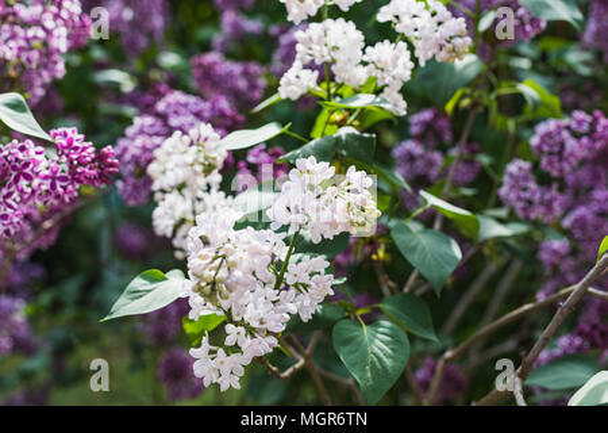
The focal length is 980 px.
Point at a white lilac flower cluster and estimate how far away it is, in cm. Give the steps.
Position in the image: (268, 265)
Edge pixels: (195, 374), (351, 168)
Size in the image = sqrt((351 - 195)^2 + (374 - 168)^2) = 258 px
Real size: about 14.7 cm
Distance = focal length * real size / size in the image = 980 * 14.7 / 258 = 55.8 cm
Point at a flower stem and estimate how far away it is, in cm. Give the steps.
Position in the image: (287, 261)
Edge pixels: (276, 288), (297, 230)
Size in the image = sqrt((297 - 276)^2 + (288 - 230)^2) = 62 px
Real size: about 3.7 cm
Distance = focal length * real size / size in the image = 980 * 3.7 / 62 = 58.5 cm
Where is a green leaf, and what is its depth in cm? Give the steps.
Position in the image: (372, 355)
Edge pixels: (349, 320), (391, 387)
Size in the image = sqrt((391 - 349)^2 + (387 - 320)^2) = 79 px
Real size: about 4.9 cm
Distance = focal length * real size / size in the image = 980 * 4.9 / 79 = 60.8 cm
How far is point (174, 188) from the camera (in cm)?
69.9
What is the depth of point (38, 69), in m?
0.768
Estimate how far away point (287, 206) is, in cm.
56.6
